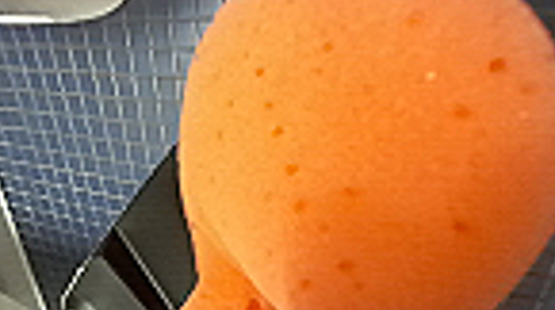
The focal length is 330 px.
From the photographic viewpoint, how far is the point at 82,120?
0.741 metres

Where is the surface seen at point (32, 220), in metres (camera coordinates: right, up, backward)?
(-0.754, -0.200, -0.971)

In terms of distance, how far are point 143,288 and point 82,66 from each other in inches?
18.65

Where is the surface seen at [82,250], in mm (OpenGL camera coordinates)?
(-587, -288, -957)

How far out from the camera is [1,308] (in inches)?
33.06

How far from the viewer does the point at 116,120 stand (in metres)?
0.713

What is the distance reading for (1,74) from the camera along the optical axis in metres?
0.753

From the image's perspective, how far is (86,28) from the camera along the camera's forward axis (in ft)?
2.088

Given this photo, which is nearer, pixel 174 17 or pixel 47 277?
pixel 174 17

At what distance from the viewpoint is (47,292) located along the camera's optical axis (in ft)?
3.693

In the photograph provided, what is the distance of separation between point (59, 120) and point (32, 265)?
65.3 cm

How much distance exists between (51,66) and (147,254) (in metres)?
0.488

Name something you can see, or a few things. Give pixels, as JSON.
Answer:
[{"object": "orange-red sponge", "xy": [373, 155]}]

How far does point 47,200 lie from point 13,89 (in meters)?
0.324

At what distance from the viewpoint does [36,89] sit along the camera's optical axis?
74.1cm

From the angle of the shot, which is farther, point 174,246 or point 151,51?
point 151,51

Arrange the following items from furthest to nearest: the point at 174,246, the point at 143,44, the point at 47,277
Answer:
the point at 47,277
the point at 143,44
the point at 174,246

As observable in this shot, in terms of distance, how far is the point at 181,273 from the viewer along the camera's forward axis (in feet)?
1.685
